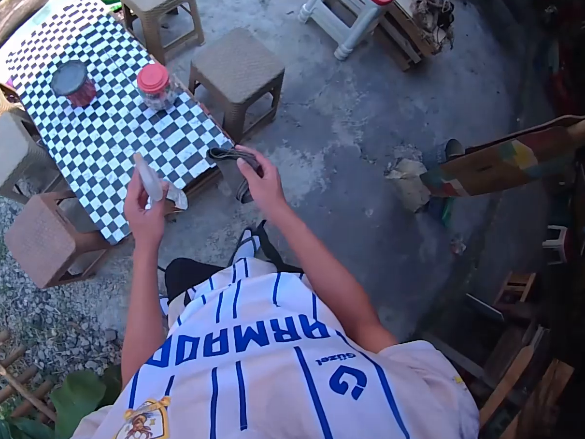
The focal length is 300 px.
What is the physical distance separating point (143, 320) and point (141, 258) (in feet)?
0.369

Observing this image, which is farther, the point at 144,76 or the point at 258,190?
the point at 144,76

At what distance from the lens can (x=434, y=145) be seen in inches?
75.56

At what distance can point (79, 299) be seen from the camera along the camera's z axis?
1.222 metres

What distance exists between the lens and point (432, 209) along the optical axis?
1783 millimetres

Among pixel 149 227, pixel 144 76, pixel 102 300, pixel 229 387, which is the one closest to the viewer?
pixel 229 387

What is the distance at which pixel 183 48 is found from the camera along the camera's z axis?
1.388 meters

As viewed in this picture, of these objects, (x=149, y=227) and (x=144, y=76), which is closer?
(x=149, y=227)

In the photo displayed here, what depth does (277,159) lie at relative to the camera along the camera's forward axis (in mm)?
1546

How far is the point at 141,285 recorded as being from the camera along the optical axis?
451 millimetres

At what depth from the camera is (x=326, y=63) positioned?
1642 millimetres

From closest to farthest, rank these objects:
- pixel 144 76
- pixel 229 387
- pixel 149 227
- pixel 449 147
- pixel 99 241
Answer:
pixel 229 387 → pixel 149 227 → pixel 144 76 → pixel 99 241 → pixel 449 147

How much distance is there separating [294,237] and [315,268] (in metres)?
0.070

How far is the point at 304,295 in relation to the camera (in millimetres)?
477

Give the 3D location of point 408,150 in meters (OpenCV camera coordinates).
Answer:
(0.793, -0.423, 1.840)

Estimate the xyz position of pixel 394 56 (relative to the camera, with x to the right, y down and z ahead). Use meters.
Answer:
(0.770, -1.070, 1.755)

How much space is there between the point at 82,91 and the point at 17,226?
0.622 metres

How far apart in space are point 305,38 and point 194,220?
50.50 inches

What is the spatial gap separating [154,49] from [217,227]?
3.088ft

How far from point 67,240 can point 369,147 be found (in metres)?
1.637

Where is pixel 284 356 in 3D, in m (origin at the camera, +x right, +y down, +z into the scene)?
(-0.002, 0.148, 0.300)

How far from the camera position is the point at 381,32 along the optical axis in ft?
5.407
